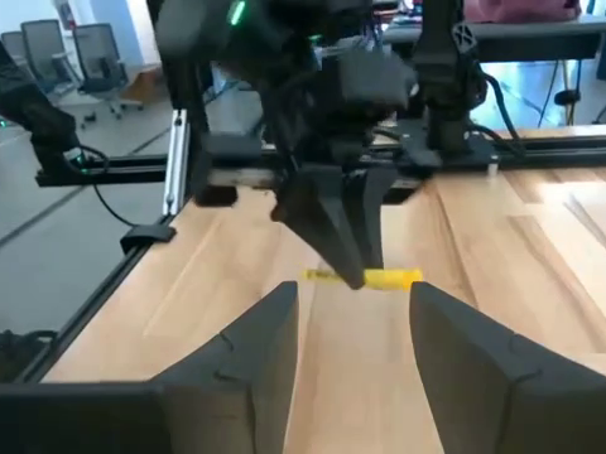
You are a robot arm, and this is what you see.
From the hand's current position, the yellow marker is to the right.
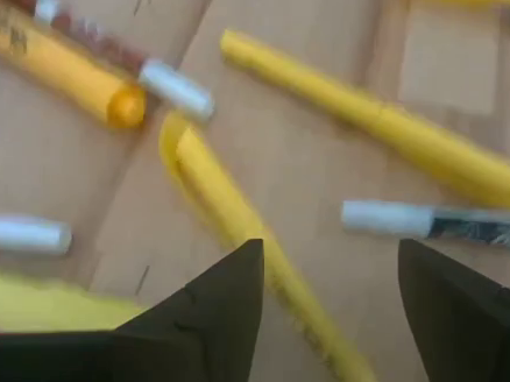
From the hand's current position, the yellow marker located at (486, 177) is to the right.
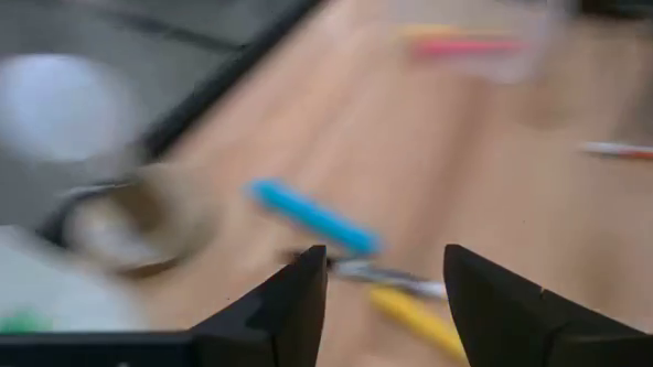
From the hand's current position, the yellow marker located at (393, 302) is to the right.
